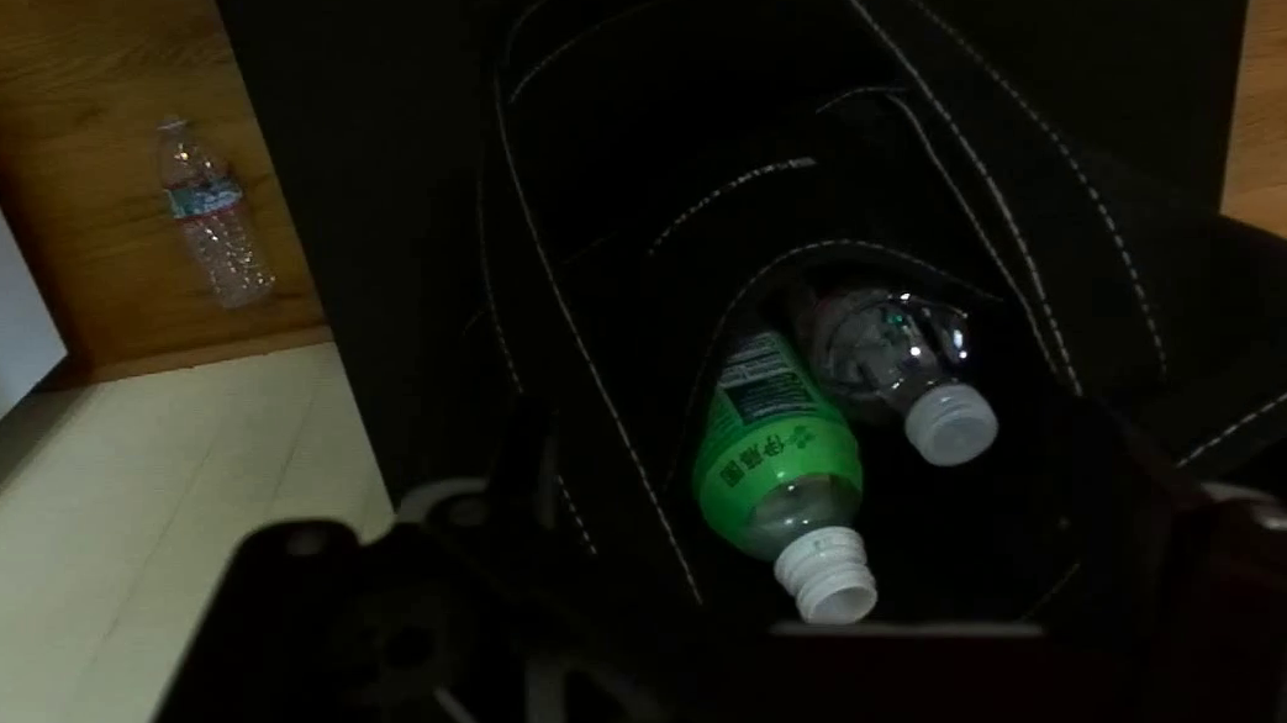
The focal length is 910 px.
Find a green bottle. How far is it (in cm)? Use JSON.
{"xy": [780, 479], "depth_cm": 30.7}
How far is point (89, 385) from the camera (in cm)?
99.4
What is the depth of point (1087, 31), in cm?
49.8
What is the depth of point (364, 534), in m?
0.654
